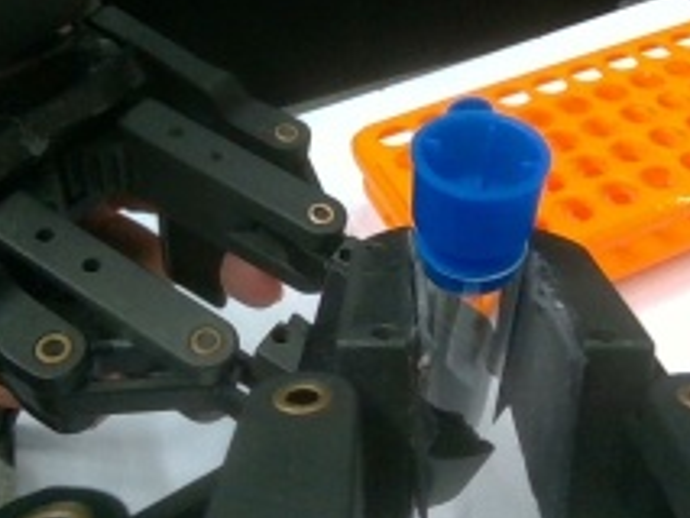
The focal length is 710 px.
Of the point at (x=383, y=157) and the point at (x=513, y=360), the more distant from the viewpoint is the point at (x=383, y=157).
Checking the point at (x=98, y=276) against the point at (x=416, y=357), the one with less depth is the point at (x=416, y=357).
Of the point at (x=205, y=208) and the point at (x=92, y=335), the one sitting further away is the point at (x=205, y=208).
